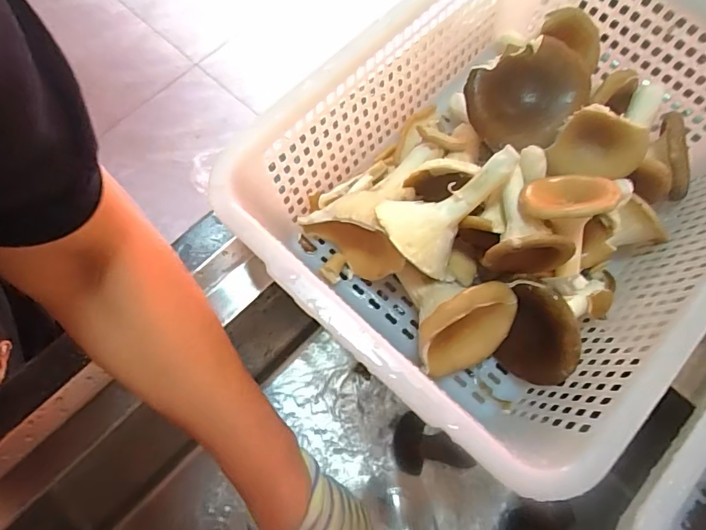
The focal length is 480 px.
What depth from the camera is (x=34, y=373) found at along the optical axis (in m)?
0.373

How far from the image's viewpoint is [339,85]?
1.193ft

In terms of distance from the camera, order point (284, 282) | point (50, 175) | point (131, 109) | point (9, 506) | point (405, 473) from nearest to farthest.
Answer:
point (50, 175)
point (284, 282)
point (9, 506)
point (405, 473)
point (131, 109)

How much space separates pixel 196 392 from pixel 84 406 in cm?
13.5

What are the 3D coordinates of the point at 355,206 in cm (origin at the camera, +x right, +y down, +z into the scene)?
(0.2, -4.5, 37.4)

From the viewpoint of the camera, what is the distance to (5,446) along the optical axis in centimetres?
35.8

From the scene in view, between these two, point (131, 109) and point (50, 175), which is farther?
point (131, 109)

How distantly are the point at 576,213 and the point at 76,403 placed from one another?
38.7 centimetres

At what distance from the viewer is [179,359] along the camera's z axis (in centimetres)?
29.9

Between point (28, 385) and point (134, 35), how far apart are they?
57.41 inches

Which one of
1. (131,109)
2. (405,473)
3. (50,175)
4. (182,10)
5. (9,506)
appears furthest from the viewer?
(182,10)

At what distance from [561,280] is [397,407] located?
361 millimetres

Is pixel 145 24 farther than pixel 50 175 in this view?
Yes

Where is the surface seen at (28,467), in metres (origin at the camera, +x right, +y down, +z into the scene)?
(-0.243, 0.152, 0.362)

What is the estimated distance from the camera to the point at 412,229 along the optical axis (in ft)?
1.113

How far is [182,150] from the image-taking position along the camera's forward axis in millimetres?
1393

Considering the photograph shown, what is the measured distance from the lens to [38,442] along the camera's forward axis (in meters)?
0.365

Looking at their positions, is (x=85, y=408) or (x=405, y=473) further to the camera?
(x=405, y=473)

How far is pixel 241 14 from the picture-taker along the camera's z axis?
1588mm

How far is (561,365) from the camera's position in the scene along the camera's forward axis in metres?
0.330

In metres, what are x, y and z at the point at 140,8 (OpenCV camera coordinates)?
(-0.698, -0.843, 1.590)

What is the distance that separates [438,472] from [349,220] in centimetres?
38.7

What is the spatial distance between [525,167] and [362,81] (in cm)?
14.2
